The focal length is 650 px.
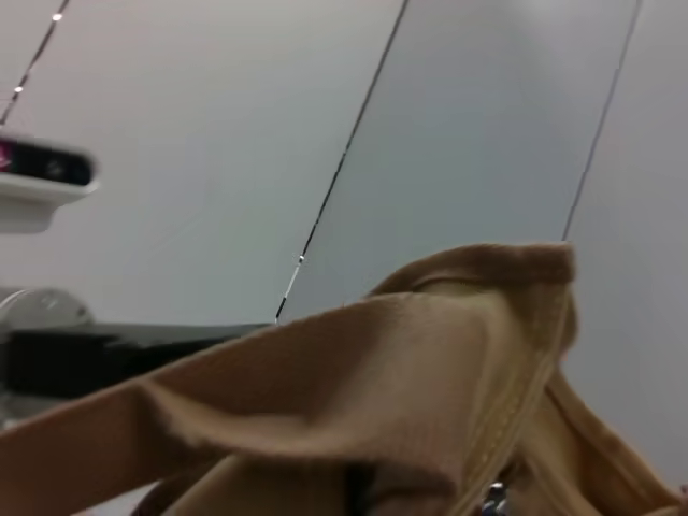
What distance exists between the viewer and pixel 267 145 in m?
0.915

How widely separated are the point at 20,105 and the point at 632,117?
678 mm

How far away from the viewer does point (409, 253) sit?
0.820m

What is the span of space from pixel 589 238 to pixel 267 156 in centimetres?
45.1

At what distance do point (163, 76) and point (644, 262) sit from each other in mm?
605

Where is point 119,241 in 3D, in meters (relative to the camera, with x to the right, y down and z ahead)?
(-0.289, -0.023, 0.818)

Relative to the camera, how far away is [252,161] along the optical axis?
90.5 centimetres

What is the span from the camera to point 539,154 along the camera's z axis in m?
0.750

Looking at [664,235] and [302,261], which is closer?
[664,235]

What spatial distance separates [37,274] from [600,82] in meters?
0.683

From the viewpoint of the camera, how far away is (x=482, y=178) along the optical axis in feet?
2.584

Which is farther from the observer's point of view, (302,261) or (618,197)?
(302,261)

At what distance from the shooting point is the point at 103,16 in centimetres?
78.8

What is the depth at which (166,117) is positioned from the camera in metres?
0.836

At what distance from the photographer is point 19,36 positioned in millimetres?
744

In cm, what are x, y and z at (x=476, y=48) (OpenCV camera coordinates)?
(16.9, -28.5, 88.5)

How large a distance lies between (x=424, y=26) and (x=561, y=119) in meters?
0.323

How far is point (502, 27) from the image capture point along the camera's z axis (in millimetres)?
870

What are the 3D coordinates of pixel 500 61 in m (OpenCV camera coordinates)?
(0.193, -0.256, 0.848)

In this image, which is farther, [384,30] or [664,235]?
[384,30]

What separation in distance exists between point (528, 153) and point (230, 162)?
0.392 metres
